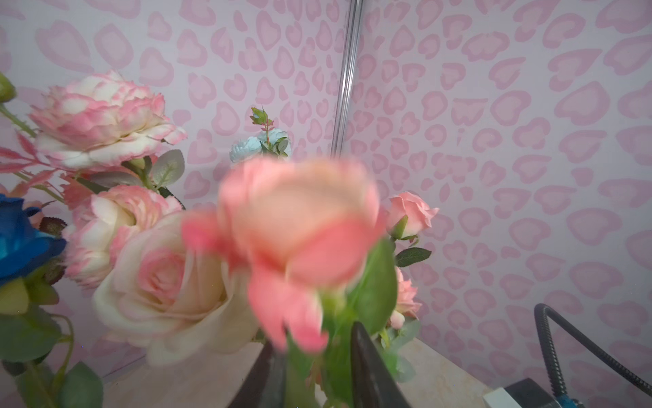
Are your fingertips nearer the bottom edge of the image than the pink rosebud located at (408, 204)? Yes
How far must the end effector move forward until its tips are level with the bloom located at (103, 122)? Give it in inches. 2.6 inches
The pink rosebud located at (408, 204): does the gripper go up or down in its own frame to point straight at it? Down
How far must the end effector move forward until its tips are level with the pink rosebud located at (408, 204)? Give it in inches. 7.6 inches
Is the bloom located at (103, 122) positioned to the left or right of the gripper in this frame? Left
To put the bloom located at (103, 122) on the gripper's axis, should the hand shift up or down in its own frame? Up
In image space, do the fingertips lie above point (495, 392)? Yes
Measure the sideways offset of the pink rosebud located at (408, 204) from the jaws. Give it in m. Right 0.113 metres
